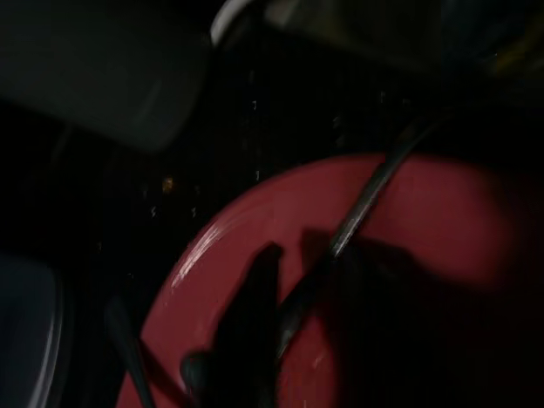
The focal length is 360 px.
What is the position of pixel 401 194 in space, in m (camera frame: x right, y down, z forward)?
(0.037, -0.003, 0.100)

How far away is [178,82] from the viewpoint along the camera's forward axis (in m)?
0.242

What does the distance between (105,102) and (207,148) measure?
0.076 metres

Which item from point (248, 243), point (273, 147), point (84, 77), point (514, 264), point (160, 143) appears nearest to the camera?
point (514, 264)

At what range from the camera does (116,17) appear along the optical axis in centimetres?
21.4

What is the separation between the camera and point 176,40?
24.1 cm

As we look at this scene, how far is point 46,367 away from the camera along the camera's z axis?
0.270 m

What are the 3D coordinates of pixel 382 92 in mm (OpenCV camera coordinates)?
(48, -48, 151)

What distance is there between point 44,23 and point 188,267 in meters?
0.158

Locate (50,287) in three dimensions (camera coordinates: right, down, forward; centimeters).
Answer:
(-19.2, 7.2, 30.4)

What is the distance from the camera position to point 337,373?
0.113 m

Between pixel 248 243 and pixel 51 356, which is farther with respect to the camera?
pixel 51 356

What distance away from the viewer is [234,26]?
0.861 ft

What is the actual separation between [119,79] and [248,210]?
0.479ft

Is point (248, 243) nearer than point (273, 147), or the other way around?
point (248, 243)

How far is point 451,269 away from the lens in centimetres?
9.5

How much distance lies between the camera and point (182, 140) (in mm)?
254

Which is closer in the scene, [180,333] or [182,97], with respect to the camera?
[180,333]

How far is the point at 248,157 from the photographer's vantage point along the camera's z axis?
0.189m

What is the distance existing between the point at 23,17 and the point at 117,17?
0.158ft

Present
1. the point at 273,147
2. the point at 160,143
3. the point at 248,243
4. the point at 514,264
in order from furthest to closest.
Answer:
1. the point at 160,143
2. the point at 273,147
3. the point at 248,243
4. the point at 514,264

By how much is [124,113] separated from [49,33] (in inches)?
2.36

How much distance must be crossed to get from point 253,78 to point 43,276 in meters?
0.257
